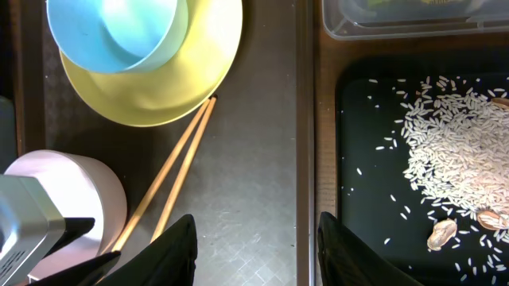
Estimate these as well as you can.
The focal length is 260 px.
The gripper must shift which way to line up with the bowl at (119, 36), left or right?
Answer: Left
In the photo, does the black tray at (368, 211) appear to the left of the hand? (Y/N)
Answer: N
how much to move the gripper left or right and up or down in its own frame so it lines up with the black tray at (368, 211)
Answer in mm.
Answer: Right by 99 mm, down by 74 mm
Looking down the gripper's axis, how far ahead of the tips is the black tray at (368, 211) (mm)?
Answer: 103 mm
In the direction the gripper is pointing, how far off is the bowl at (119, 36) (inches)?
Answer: 8.0 in
